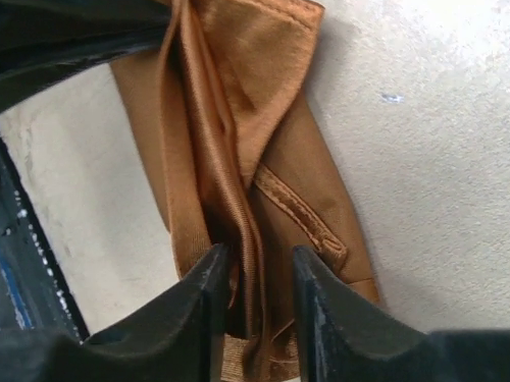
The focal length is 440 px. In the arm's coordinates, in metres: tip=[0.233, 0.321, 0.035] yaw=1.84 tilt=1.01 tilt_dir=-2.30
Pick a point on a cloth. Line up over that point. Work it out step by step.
Cloth: pixel (248, 189)
Where the gripper would land: (264, 251)
Gap right in the picture ~ -0.012 m
Gap up in the picture ~ 0.020 m
Picture right, in the arm's axes = (cos(yaw), sin(yaw)) = (cos(1.84), sin(1.84)) = (-0.266, 0.964)
Picture up, in the arm's axes = (-sin(yaw), cos(yaw)) = (-0.964, -0.266)
Move = gap right * picture right + gap up * picture up = -0.012 * (-0.266, 0.964) + 0.020 * (-0.964, -0.266) = (-0.016, -0.017) m
New position = tip + move = (0.233, 0.321) + (-0.016, -0.017) = (0.217, 0.304) m
Distance to move = sqrt((-0.016)**2 + (-0.017)**2) = 0.023 m
Lined up to begin with (within 0.02 m)? 0.023 >= 0.02, so no
